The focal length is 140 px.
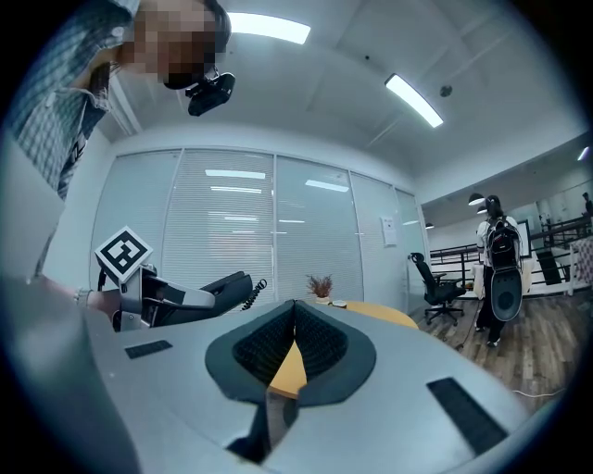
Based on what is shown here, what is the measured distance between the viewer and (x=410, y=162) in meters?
2.472

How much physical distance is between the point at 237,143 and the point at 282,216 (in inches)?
40.83

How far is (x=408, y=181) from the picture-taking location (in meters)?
2.389

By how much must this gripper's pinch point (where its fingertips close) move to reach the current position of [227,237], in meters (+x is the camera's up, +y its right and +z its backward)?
(0.027, -0.623, -1.083)

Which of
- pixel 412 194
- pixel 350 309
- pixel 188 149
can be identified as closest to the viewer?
pixel 350 309

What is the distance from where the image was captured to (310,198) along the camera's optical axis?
1546mm

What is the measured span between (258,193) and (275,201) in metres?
0.191

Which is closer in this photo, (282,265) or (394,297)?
(282,265)

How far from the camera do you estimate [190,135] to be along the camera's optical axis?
121.6cm

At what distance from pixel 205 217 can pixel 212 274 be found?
52.8cm

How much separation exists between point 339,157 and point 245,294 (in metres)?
2.140

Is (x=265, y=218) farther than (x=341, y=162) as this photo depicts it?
No

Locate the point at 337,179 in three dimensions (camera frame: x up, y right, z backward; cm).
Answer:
(73.8, 54.0, -174.5)

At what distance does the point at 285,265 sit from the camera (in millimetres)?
1311

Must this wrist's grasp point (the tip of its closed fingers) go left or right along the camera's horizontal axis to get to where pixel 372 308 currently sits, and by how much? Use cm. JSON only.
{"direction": "right", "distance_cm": 52.9}

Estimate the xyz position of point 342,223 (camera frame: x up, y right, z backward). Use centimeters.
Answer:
(13.2, 54.1, -161.8)

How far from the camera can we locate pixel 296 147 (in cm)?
163.2

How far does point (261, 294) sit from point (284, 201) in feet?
3.119

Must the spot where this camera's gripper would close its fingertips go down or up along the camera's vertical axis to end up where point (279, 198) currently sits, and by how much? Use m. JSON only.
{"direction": "up", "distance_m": 0.430}

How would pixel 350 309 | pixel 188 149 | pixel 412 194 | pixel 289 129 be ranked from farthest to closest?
pixel 412 194, pixel 289 129, pixel 188 149, pixel 350 309

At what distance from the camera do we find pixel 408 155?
250.9cm

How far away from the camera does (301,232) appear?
56.17 inches

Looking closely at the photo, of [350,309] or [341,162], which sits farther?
[341,162]

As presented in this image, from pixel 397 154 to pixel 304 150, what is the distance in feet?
7.872

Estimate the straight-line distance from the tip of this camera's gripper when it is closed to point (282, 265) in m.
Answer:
1.225

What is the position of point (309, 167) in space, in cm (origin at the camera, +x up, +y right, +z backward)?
(84.4, 16.1, -164.0)

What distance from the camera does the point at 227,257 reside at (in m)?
1.157
